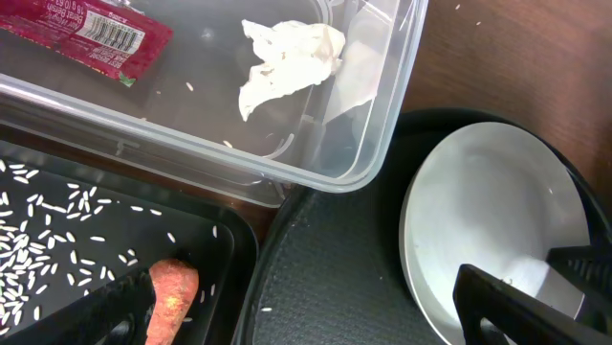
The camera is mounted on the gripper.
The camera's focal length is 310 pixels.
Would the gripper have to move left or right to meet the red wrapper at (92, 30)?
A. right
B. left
B. left
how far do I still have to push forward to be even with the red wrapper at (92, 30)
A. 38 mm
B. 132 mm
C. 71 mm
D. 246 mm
B. 132 mm
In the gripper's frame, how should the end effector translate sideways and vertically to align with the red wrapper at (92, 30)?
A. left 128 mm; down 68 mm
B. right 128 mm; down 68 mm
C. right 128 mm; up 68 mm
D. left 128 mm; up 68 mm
D. left 128 mm; up 68 mm
